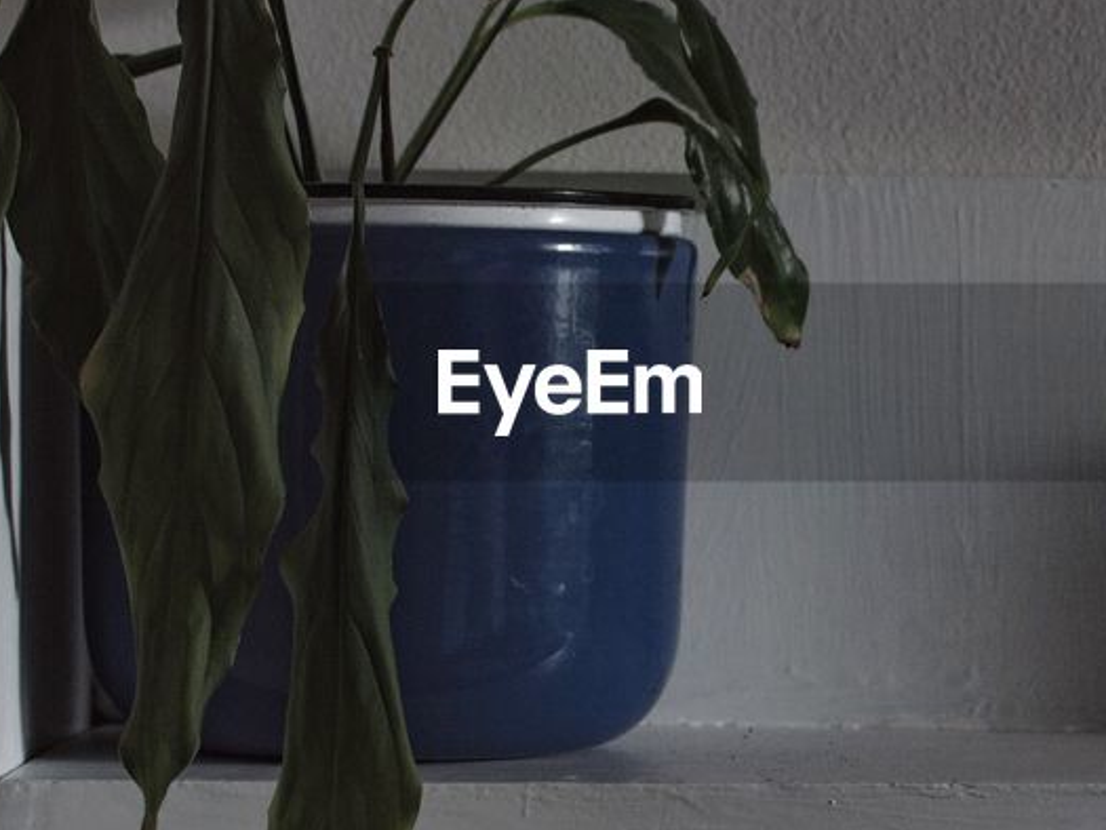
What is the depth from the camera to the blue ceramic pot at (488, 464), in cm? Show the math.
Edges: (83, 468), (688, 468)
True size across the line of sight ≈ 16.9 cm
Size in pixels = 688 - 83 = 605 px
Focal length ≈ 2140 px
Depth = focal length * true size / size in pixels = 2140 * 16.9 / 605 = 59.8 cm
